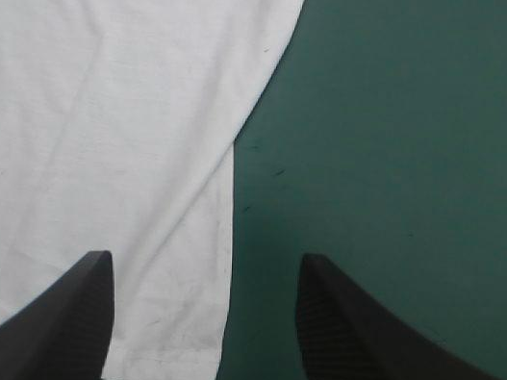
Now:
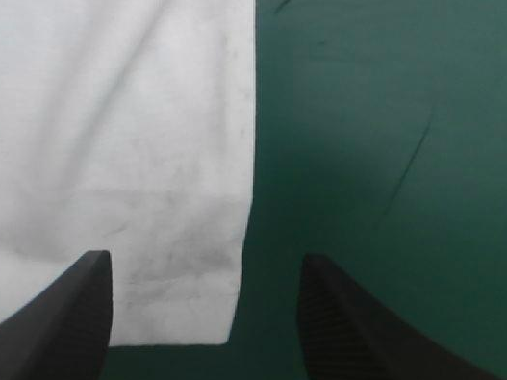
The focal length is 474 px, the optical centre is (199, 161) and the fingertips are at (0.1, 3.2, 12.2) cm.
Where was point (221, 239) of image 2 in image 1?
[212, 329]
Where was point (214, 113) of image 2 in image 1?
[211, 259]
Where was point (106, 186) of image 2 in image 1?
[152, 296]
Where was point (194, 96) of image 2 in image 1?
[202, 250]
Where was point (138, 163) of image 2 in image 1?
[170, 284]
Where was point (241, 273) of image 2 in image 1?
[221, 351]
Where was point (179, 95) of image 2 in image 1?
[194, 249]
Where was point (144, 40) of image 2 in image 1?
[180, 221]
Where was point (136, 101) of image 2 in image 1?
[172, 251]
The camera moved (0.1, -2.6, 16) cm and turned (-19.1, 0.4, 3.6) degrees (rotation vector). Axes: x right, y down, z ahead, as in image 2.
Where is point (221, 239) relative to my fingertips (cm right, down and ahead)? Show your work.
In image 1: (212, 329)
Lens distortion: small
Without the rotation = (212, 329) rotated by (19.1, -0.4, -3.6) degrees = (213, 164)
Parallax in y = 164 − 239 = -75 px
Pixels from centre = 164 − 161 = 3 px
Depth = (focal length × move down − pixels from centre × move ahead) ÷ parallax = (474 × (-2.6) − 3 × 16) ÷ (-75) = (-1232.4 − 48) ÷ (-75) = -1280.4 ÷ (-75) = 17.1 cm
Right of the camera = (x − centre x) × depth ÷ focal length = (221 − 199) × 17.1 ÷ 474 = 0.8 cm
Down from the camera = (y − centre y) × depth ÷ focal length = (239 − 161) × 17.1 ÷ 474 = 2.8 cm
Offset = (right, down, depth) − fingertips = (0.8, 2.8, 17.1) − (0.1, 3.2, 12.2) = (0.7, -0.4, 4.9) cm
Between the fingers? no
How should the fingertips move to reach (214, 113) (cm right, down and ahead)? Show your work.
In image 1: (211, 259)
Lens distortion: small, but the point shifts too little to triangulate reliably
Depth by eye ≈ 15.5 cm
Right of the camera = (x − centre x) × depth ÷ focal length = (214 − 199) × 15.5 ÷ 474 = 0.5 cm
Down from the camera = (y − centre y) × depth ÷ focal length = (113 − 161) × 15.5 ÷ 474 = -1.6 cm
Offset = (right, down, depth) − fingertips = (0.5, -1.6, 15.5) − (0.1, 3.2, 12.2) = (0.4, -4.8, 3.3) cm
Between the fingers? no
